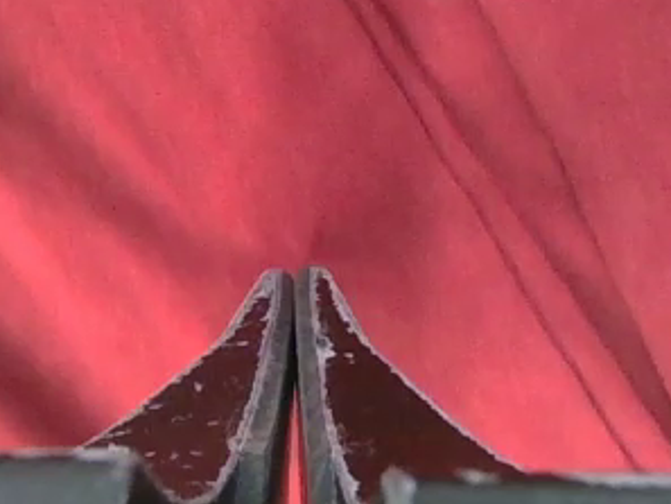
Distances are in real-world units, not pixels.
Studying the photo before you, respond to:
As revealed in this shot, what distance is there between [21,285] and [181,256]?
0.033 m

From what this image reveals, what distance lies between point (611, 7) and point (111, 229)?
9.2 centimetres

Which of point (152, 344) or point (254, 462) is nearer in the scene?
point (254, 462)

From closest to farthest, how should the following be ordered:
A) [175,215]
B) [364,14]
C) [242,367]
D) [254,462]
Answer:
[254,462]
[242,367]
[364,14]
[175,215]

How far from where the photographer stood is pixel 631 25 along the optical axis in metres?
0.130

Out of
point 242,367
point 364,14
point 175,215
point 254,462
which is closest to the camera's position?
point 254,462

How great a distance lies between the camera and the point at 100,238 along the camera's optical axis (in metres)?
0.160

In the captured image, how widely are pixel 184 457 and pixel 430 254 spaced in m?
0.076

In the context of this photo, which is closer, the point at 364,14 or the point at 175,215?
the point at 364,14

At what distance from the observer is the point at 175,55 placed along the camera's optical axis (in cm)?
14.3

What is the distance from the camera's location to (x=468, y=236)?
0.471ft

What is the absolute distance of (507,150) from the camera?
0.139 meters

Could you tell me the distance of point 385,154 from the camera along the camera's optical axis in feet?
0.454

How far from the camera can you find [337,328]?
114 millimetres

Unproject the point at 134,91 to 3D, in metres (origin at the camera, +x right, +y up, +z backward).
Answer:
(-0.034, 0.027, -0.146)

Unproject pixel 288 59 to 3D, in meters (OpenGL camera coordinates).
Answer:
(-0.007, 0.030, -0.136)

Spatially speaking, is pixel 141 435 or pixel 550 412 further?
pixel 550 412

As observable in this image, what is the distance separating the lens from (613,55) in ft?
0.432

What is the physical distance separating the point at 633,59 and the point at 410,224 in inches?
1.68

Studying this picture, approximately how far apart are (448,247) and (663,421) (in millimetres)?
52

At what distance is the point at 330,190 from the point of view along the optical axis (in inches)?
5.60

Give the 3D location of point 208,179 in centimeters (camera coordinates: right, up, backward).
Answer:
(-2.2, 1.3, -15.2)

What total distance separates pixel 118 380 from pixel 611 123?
104 millimetres
